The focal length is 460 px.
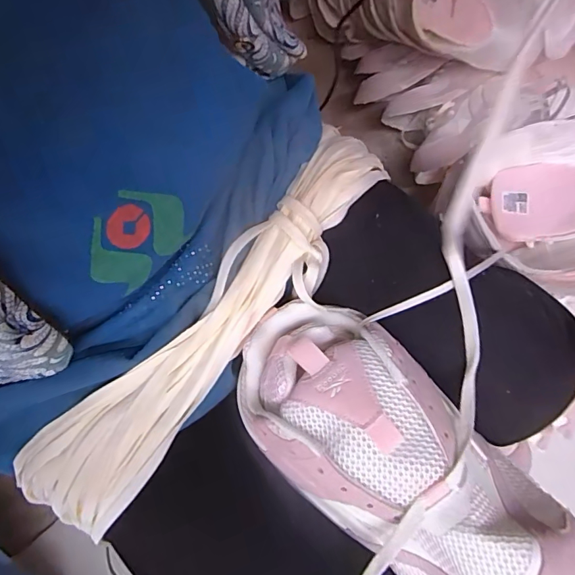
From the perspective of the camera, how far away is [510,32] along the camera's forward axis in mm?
670

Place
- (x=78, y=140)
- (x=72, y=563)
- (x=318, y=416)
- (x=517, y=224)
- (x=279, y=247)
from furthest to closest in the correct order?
(x=72, y=563) → (x=517, y=224) → (x=279, y=247) → (x=318, y=416) → (x=78, y=140)

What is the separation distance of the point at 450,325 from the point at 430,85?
56.5 cm

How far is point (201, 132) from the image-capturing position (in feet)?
0.888

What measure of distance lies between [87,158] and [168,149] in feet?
0.154

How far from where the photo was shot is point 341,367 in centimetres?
27.8

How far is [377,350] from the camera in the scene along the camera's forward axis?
28.4 centimetres

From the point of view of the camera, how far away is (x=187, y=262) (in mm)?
305

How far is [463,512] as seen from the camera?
249mm

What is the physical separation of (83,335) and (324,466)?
0.178 meters

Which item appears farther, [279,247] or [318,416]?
[279,247]

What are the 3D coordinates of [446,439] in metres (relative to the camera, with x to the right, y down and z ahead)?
(0.092, 0.088, 0.262)

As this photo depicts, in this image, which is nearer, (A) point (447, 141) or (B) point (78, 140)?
(B) point (78, 140)

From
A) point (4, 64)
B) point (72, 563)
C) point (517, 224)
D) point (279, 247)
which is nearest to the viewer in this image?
point (4, 64)

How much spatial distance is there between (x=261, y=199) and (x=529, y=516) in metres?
0.264

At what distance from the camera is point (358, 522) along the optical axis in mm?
274

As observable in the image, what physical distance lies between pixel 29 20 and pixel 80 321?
0.163 metres

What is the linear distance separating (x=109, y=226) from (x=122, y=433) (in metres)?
0.135

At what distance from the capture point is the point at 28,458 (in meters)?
0.299

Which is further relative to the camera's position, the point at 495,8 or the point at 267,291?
the point at 495,8

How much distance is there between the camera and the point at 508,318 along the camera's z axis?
312 mm

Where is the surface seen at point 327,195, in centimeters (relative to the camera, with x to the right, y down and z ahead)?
(2.9, -6.6, 33.1)

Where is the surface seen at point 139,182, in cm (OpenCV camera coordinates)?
(-8.2, -5.8, 25.2)
